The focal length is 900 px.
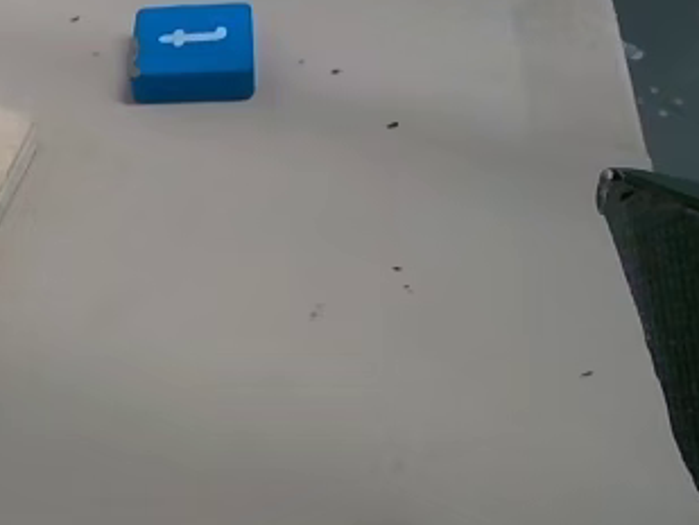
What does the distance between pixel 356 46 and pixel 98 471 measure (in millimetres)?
136

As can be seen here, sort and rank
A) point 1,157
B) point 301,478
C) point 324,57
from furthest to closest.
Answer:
point 324,57
point 1,157
point 301,478

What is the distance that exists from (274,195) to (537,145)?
0.209 feet

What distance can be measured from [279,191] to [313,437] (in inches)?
2.44

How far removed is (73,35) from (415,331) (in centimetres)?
13.2

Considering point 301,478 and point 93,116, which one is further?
point 93,116

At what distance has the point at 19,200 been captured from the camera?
18.8cm

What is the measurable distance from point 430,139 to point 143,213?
0.229ft

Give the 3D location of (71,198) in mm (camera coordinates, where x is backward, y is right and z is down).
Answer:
(-191, -61, -14)

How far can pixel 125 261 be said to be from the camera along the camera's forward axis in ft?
0.587

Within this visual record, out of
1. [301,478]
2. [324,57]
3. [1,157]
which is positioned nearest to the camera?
[301,478]

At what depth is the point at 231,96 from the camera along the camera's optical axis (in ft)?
0.711

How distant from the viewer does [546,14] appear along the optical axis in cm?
25.2

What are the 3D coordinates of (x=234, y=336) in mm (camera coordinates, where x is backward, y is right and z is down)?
(-168, -22, 14)

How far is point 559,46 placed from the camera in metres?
0.242

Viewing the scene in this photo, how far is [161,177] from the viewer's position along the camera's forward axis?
0.197 meters

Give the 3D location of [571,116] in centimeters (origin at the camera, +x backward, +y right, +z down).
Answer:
(-22.2, 5.4, -3.6)

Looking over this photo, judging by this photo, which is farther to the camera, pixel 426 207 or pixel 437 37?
pixel 437 37

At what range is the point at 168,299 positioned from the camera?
173 mm

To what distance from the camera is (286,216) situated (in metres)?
0.191

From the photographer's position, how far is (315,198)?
196 mm

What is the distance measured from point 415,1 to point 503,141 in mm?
64

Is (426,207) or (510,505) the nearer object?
(510,505)
